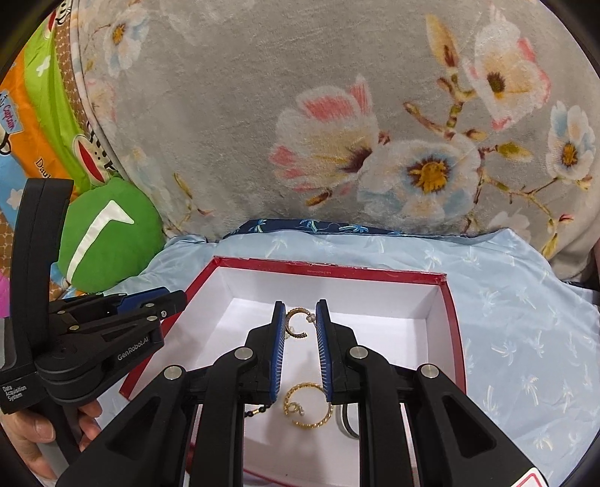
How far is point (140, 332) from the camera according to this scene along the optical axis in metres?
0.094

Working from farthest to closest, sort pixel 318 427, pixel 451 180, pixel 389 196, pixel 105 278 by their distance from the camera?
pixel 105 278
pixel 389 196
pixel 451 180
pixel 318 427

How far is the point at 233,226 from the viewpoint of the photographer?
508mm

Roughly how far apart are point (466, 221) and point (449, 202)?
7.2 centimetres

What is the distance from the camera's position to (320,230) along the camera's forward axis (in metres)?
0.416

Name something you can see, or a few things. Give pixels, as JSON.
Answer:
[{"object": "twisted gold ring", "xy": [309, 407]}]

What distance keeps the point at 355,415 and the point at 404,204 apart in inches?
13.11

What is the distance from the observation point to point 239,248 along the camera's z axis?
0.440 meters

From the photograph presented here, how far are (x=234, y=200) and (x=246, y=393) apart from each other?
437 millimetres

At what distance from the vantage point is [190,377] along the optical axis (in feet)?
0.215

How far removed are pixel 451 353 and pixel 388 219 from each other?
0.275 m

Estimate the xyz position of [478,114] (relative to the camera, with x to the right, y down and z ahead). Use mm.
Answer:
(251, -195, 213)

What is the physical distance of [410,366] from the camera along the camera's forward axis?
0.248 m

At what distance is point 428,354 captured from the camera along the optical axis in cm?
25.0

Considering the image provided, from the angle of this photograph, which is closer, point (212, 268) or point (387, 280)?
point (387, 280)

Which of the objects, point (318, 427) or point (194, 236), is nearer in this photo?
point (318, 427)

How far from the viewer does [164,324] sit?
0.242 metres

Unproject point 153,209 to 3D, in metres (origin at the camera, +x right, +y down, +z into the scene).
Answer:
(-0.404, -0.117, 0.538)
